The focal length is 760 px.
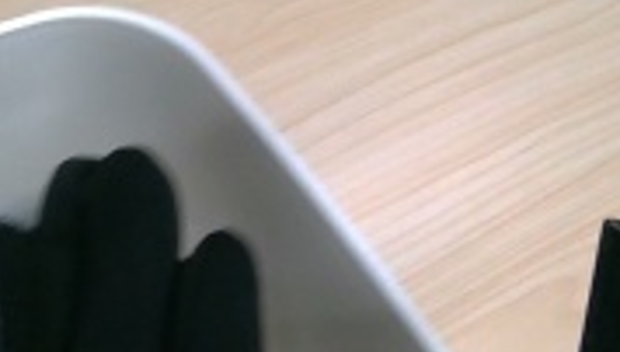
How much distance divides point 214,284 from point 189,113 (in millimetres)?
51

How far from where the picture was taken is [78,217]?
22.7 cm

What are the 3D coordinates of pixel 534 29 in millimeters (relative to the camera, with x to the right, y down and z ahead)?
(102, -67, 366)

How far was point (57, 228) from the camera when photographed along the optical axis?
22.5 centimetres

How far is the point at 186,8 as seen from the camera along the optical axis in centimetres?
33.0

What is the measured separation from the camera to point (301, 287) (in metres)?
0.204

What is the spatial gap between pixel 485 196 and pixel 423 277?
0.155 feet

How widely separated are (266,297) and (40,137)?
3.32 inches

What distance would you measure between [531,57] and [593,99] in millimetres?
33

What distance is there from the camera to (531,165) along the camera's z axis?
32.2cm

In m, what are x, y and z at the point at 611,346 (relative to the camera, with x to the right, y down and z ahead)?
(0.036, 0.021, 0.094)

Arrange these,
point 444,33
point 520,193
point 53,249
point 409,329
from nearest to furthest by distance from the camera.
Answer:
point 409,329, point 53,249, point 520,193, point 444,33

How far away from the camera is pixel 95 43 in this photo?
203 millimetres

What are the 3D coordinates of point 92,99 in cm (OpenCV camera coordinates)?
(-6.4, -2.3, 21.8)

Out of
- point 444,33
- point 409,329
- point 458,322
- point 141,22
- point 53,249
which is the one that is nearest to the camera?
point 409,329

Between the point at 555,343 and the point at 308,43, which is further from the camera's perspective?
the point at 308,43

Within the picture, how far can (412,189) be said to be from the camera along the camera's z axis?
0.303 metres

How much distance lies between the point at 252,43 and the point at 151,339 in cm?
15.7

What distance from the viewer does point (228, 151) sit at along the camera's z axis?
20.1cm

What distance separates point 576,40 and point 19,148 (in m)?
0.261

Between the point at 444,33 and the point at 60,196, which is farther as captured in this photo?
the point at 444,33

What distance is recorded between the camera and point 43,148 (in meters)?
0.228
